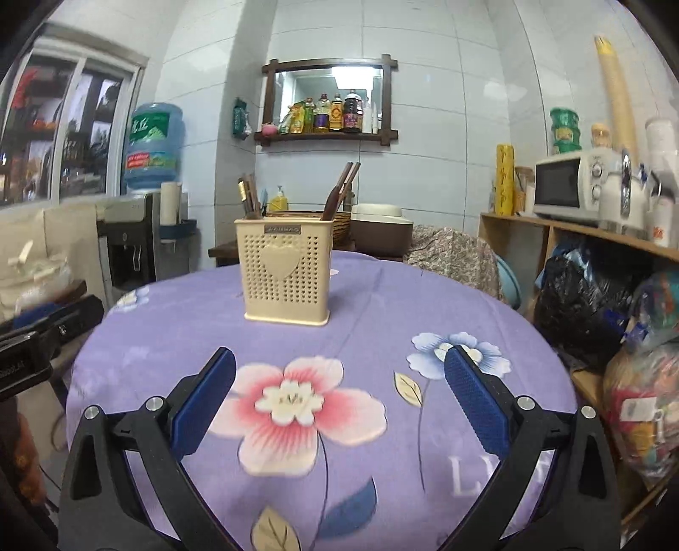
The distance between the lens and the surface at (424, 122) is 118.7cm.
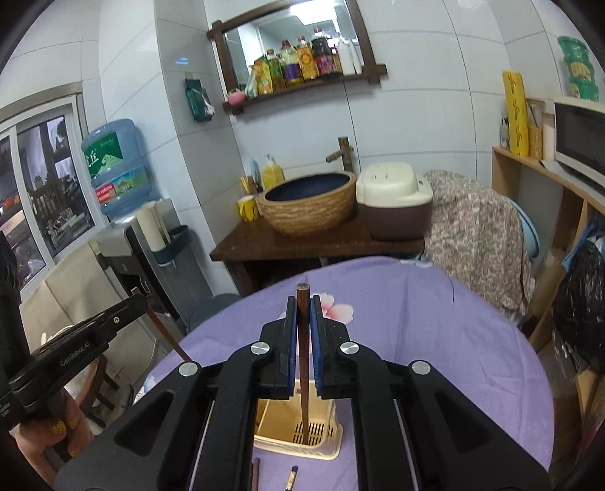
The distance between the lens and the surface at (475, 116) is 72.0cm.
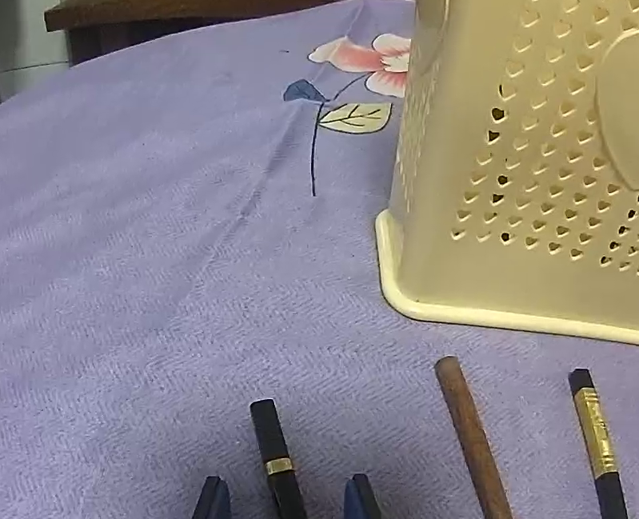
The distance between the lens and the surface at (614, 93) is 10.9cm.
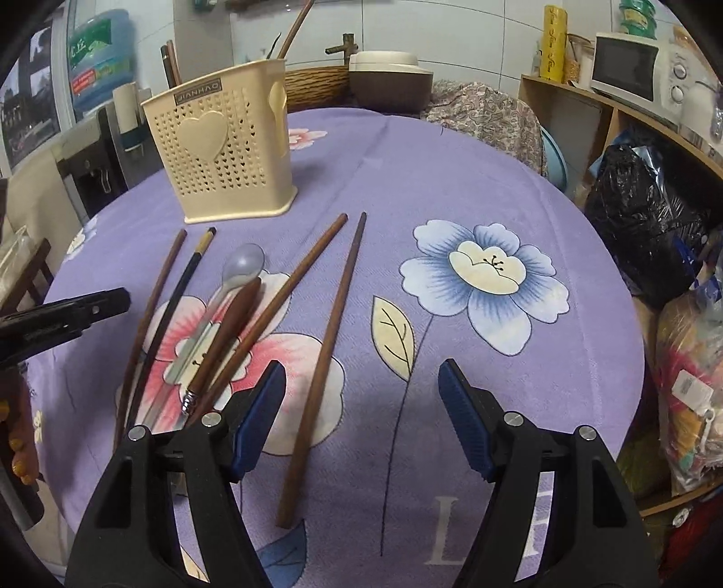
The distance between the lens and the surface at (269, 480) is 10.7cm.
